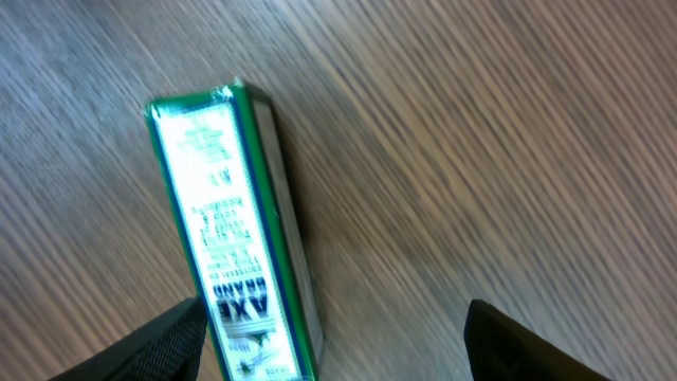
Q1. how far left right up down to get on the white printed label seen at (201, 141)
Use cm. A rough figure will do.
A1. left by 4 cm / up by 4 cm

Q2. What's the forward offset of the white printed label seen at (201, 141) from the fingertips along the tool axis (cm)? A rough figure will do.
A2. 2 cm

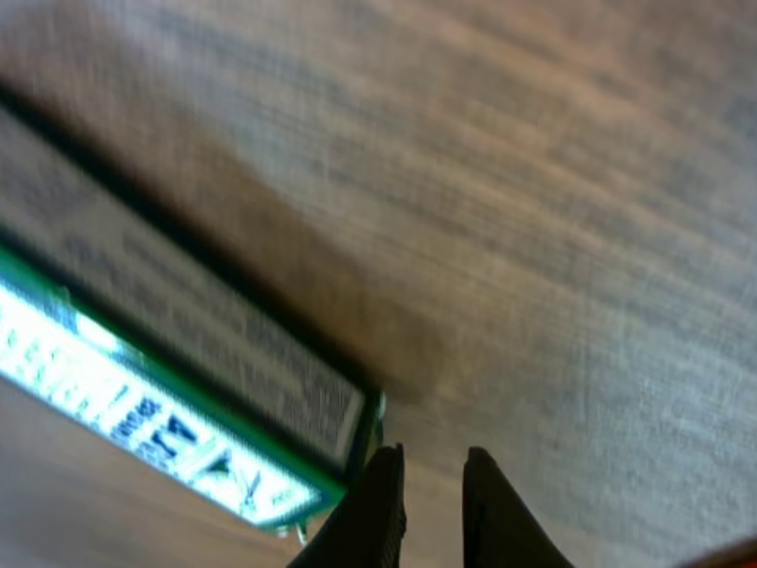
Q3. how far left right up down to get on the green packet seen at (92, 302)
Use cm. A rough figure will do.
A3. left by 5 cm / up by 4 cm

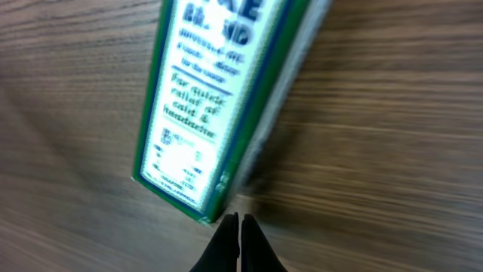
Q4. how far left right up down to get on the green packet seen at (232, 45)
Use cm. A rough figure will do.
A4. left by 0 cm / up by 7 cm

